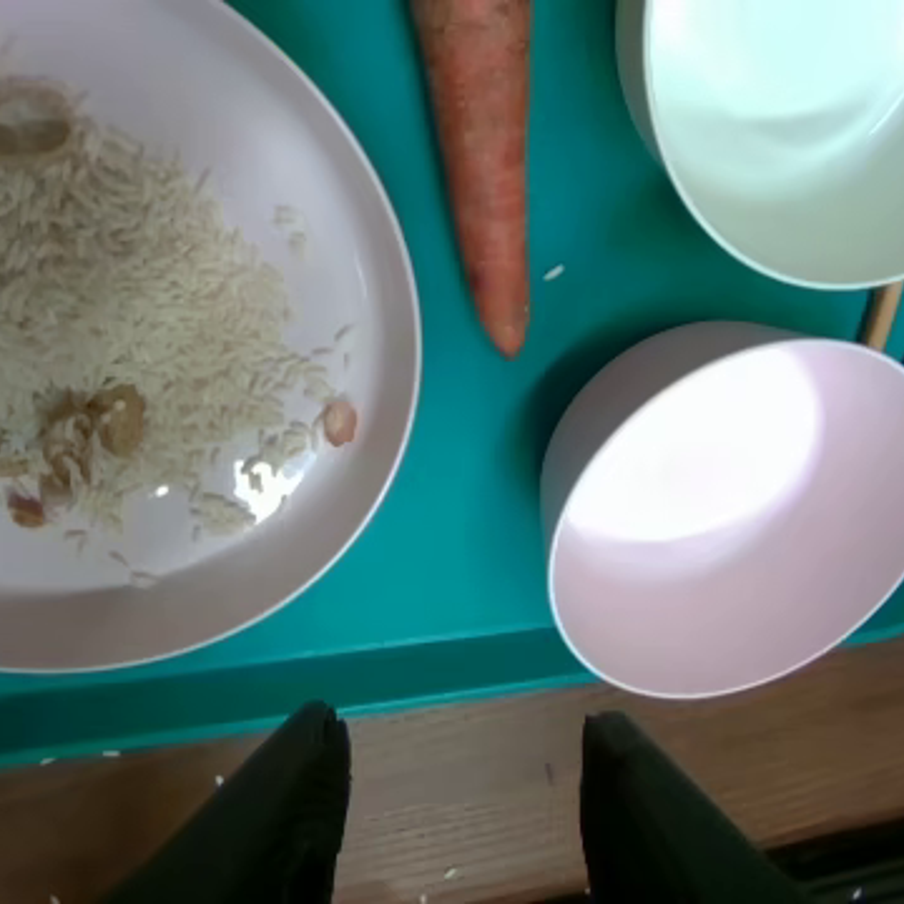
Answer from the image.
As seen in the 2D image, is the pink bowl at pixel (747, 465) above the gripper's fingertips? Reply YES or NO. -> YES
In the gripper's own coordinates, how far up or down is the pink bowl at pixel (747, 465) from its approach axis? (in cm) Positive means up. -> -5.0
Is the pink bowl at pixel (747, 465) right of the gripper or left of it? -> right
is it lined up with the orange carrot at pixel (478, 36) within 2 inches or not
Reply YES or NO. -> NO
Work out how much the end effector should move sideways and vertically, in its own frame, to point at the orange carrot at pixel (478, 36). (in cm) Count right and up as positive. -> 0.3, 7.6
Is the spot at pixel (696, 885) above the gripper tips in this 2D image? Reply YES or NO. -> NO
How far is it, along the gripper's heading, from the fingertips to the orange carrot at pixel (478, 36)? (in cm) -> 12.3
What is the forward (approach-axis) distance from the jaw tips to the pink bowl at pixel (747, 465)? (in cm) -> 17.1
